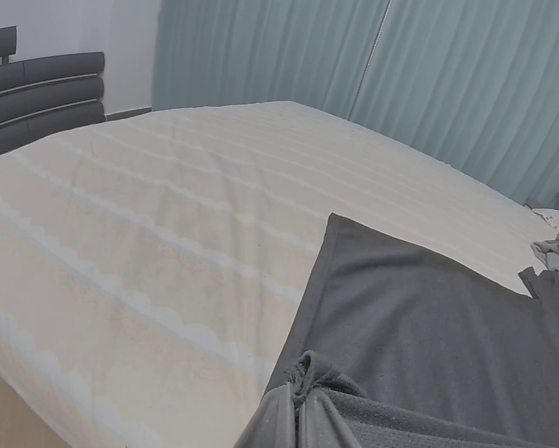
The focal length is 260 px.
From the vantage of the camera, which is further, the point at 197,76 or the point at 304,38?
the point at 197,76

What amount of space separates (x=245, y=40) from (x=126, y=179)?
1.750 m

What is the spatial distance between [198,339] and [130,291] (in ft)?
0.224

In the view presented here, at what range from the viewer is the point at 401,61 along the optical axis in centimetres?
131.8

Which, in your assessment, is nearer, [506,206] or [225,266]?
[225,266]

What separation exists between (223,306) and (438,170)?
3.453 feet

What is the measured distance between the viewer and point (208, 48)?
67.66 inches

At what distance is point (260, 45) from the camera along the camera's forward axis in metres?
1.584

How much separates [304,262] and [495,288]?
11.70 inches

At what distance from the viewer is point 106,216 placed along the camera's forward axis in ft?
0.808

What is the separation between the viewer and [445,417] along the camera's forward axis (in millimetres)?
136

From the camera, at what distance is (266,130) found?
2.221ft

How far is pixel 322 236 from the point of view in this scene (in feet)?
1.008

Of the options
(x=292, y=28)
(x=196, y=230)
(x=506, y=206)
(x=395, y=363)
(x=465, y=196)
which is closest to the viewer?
(x=395, y=363)

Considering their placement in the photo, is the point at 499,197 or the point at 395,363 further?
the point at 499,197

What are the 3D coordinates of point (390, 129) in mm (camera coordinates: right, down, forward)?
(672, -604, 1504)

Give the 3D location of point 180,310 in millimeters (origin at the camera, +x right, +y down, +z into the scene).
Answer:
(-75, 62, 180)

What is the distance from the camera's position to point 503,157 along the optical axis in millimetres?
1282

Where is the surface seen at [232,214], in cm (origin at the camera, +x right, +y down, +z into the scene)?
(-5.4, -1.1, 30.0)

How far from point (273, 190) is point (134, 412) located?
312 millimetres

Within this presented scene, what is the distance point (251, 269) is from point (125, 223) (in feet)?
0.450

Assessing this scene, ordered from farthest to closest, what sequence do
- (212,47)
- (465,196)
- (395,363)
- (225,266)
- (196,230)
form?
(212,47) → (465,196) → (196,230) → (225,266) → (395,363)

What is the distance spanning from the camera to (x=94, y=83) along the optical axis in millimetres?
1510
